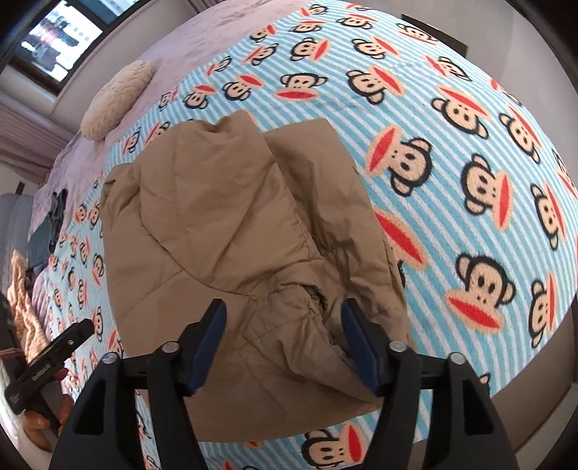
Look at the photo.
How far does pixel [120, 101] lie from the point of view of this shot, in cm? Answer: 45.1
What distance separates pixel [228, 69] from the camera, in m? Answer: 0.350
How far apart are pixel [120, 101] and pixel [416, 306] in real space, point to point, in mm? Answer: 880
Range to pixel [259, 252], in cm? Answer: 13.9
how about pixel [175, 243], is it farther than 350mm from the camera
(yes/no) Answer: No.
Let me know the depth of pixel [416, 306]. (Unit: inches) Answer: 6.8
